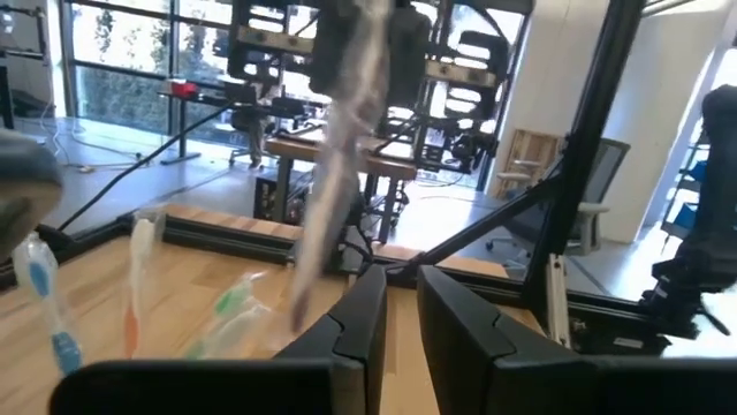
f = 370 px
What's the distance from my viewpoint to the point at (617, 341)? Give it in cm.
roughly 63.2 centimeters

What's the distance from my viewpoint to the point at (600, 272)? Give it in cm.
roughly 337.7 centimeters

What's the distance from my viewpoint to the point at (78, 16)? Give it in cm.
roughly 421.9 centimeters

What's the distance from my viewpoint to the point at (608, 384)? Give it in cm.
roughly 3.5 centimeters

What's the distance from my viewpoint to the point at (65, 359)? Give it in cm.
roughly 22.6 centimeters

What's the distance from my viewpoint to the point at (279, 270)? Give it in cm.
roughly 62.4 centimeters

